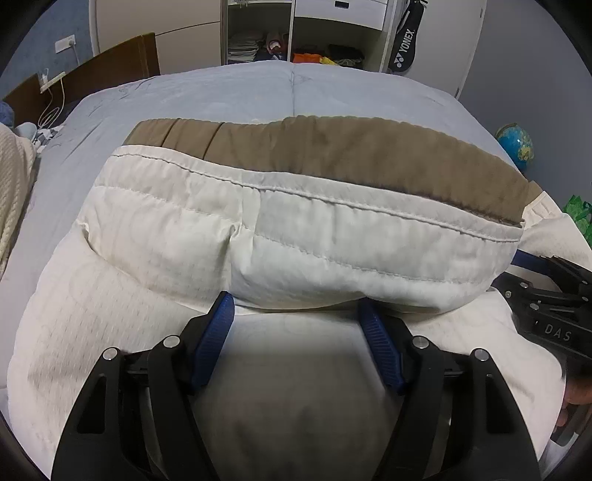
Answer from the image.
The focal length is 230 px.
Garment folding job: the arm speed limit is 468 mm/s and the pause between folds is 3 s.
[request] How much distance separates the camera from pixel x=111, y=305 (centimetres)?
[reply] Roughly 10.9 centimeters
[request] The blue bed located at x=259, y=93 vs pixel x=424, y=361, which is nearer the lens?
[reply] Pixel x=424, y=361
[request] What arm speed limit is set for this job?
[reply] 468 mm/s
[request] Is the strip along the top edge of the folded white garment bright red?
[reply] No, the strip along the top edge is brown.
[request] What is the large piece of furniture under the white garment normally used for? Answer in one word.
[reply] Sleeping
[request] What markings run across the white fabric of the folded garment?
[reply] Lines of stitching run across the white fabric.
